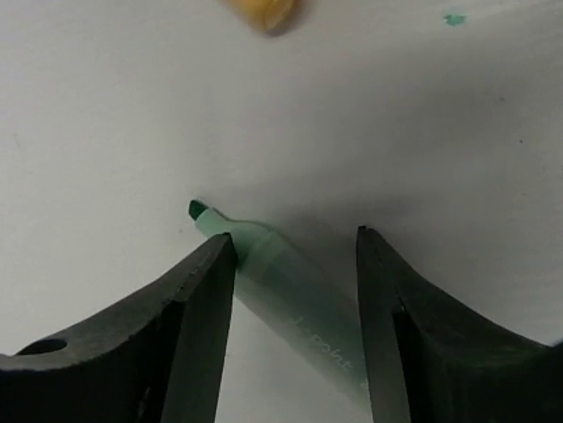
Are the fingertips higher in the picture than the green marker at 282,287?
yes
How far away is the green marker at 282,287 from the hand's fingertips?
1.5 cm
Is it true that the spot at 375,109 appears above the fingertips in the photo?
yes
